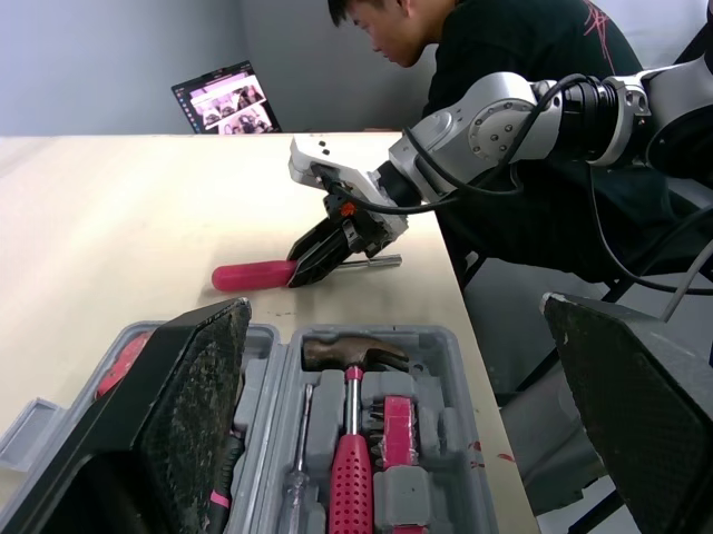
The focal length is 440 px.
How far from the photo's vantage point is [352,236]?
1.158ft

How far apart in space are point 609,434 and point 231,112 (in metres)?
1.156

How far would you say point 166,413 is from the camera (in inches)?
2.39

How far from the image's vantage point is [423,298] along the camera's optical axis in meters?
0.377

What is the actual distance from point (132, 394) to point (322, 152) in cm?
27.8

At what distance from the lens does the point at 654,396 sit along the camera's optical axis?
66mm

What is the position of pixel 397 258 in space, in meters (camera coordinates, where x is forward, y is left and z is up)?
(0.422, -0.034, 0.010)

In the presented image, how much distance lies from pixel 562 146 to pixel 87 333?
15.58 inches

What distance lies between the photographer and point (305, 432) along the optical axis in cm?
25.8

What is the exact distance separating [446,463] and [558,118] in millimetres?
236

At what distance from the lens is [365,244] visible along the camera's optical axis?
14.09 inches

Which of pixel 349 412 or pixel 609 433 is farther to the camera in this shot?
pixel 349 412

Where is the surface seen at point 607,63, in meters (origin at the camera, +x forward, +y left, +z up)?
(0.741, -0.420, 0.351)

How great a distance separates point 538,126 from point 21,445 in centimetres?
37.8

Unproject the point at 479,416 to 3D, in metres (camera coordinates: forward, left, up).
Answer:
(0.281, -0.076, -0.095)

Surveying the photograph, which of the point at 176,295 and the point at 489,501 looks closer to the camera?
the point at 489,501

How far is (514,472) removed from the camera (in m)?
0.254

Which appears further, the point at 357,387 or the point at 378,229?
the point at 378,229

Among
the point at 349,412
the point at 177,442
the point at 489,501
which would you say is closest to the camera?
the point at 177,442

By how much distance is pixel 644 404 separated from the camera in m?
0.068

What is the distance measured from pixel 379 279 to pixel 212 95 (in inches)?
33.94

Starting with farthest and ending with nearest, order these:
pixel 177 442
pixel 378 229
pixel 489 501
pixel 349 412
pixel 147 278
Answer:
1. pixel 147 278
2. pixel 378 229
3. pixel 349 412
4. pixel 489 501
5. pixel 177 442

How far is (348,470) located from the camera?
0.233 m
